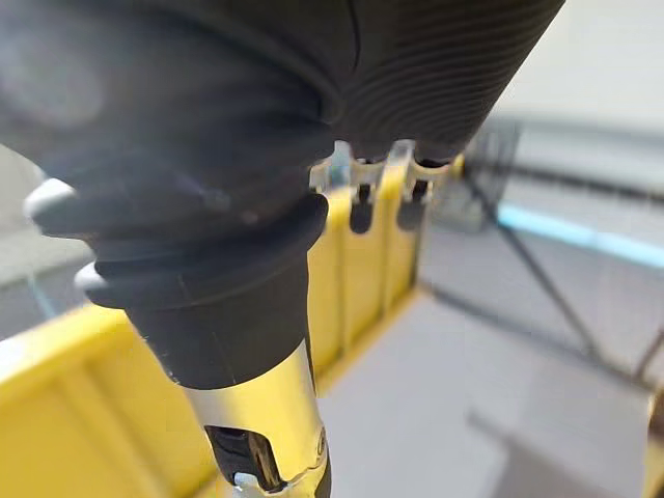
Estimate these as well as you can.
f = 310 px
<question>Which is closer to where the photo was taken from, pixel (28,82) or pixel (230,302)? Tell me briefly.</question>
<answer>Looking at pixel (28,82) and pixel (230,302), what sits nearer the lens is pixel (28,82).</answer>
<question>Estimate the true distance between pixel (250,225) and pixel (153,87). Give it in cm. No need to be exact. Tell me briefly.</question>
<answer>Pixel (250,225) and pixel (153,87) sit about 3 cm from each other.</answer>
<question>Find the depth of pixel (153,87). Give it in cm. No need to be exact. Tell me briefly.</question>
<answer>Pixel (153,87) is at a depth of 5 cm.</answer>
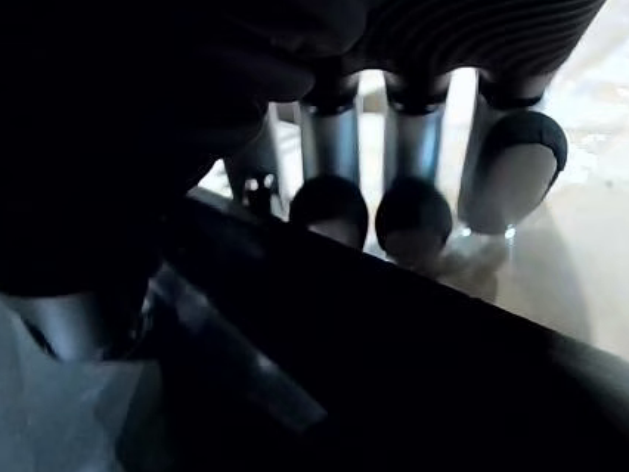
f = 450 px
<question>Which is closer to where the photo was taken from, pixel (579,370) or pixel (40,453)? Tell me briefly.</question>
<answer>Looking at pixel (579,370) and pixel (40,453), what sits nearer the lens is pixel (579,370).</answer>
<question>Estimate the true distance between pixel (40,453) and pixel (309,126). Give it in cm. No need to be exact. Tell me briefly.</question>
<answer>Pixel (40,453) and pixel (309,126) sit about 11 cm from each other.</answer>
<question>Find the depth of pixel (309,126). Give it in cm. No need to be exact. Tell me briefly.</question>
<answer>Pixel (309,126) is at a depth of 12 cm.</answer>
